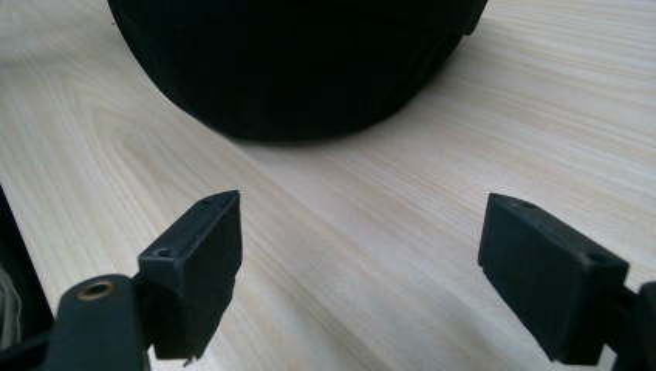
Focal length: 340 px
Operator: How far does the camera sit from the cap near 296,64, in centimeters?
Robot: 14 centimeters
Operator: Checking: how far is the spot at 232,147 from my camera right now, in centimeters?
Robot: 19 centimeters
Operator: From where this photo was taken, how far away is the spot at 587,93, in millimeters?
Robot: 163 millimeters
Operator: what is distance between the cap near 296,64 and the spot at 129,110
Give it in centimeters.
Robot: 15 centimeters
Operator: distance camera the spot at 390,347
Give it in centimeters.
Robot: 11 centimeters
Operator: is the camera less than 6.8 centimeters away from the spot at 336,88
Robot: No
